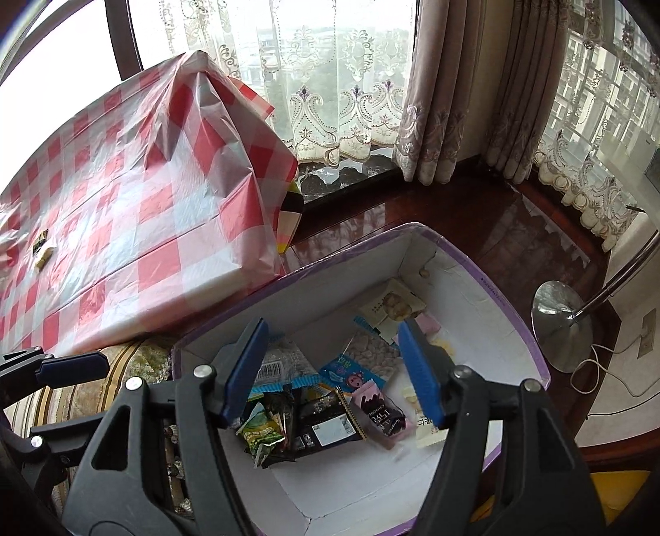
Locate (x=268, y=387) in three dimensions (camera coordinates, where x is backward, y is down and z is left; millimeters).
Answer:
(-233, 137, 69)

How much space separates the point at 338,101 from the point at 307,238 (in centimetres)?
58.4

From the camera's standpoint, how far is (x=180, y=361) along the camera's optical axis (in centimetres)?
19.5

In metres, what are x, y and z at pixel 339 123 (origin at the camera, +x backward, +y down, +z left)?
(-0.926, -0.533, -0.020)

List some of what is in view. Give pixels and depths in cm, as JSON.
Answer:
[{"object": "green packet", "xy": [261, 433], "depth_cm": 19.8}, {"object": "pink chocolate bar", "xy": [379, 412], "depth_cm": 23.2}, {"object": "small blue packet", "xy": [344, 372], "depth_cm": 26.9}, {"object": "box", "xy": [515, 326], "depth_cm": 20.5}, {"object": "black packet", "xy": [325, 424], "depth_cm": 21.7}, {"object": "pale packet", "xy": [392, 307], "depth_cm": 32.2}]

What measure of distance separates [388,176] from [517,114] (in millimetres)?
811

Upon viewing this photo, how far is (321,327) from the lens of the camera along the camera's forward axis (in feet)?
1.038

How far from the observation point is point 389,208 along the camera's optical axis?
117.1 centimetres

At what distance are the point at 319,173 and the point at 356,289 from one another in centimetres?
90.8

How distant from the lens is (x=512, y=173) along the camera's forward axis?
1.131 m

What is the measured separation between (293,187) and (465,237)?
3.006ft

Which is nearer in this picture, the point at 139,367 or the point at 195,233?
the point at 139,367

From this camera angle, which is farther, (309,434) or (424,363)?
(309,434)

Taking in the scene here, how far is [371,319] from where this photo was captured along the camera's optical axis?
31.4cm

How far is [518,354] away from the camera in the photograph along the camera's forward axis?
0.203m

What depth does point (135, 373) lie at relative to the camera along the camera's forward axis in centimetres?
14.9

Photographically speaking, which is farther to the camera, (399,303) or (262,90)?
(262,90)

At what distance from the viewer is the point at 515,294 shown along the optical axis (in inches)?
36.72
